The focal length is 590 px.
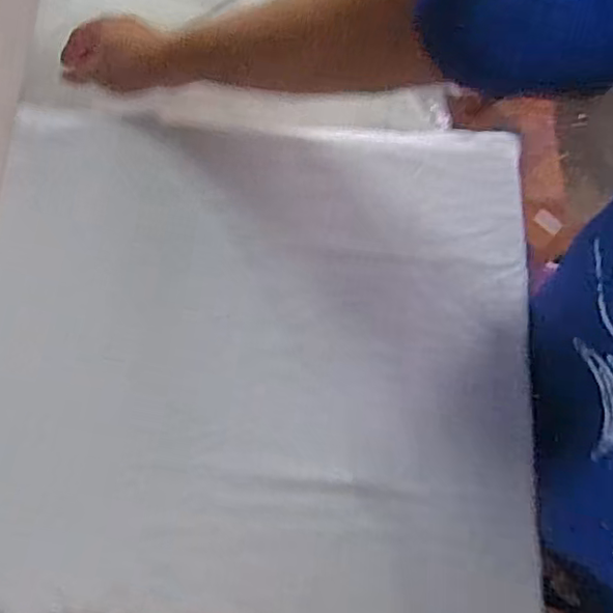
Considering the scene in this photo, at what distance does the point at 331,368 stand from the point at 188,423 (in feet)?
0.394

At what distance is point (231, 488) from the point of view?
456 millimetres

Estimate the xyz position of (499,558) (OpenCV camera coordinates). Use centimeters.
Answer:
(12.8, 17.0, 45.9)

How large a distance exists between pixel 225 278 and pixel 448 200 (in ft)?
0.657

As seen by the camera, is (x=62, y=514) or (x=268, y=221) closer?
(x=62, y=514)

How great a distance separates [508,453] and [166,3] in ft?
1.946

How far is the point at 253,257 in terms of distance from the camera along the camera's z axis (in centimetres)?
48.4

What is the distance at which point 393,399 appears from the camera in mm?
486

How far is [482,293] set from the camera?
506mm

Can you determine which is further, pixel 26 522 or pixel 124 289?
pixel 124 289

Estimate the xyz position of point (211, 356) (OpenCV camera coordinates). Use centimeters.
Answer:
(-7.8, 3.9, 47.6)

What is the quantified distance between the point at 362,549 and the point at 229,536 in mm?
94

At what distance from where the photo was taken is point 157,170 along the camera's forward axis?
47.1 centimetres

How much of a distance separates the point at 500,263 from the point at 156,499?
329mm

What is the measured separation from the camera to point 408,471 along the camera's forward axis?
0.475m

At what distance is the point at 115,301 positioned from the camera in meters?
0.463

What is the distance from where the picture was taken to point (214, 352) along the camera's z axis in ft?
1.565

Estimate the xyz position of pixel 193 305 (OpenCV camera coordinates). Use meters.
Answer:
(-0.094, -0.002, 0.476)

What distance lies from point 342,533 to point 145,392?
0.577ft

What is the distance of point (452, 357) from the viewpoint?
1.616 ft
